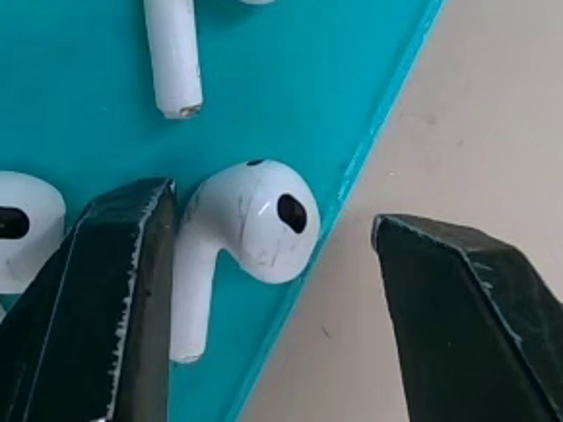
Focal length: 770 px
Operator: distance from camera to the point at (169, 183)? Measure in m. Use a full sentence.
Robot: Along the camera's viewing axis, the point at (169, 183) is 0.099 m out.
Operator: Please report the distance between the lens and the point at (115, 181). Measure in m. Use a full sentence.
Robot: Measured from the camera, the point at (115, 181) is 0.099 m away.
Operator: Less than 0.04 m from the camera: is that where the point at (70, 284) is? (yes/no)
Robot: no
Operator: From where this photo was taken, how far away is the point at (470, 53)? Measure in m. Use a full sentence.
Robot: In camera coordinates, the point at (470, 53) has a depth of 0.113 m.
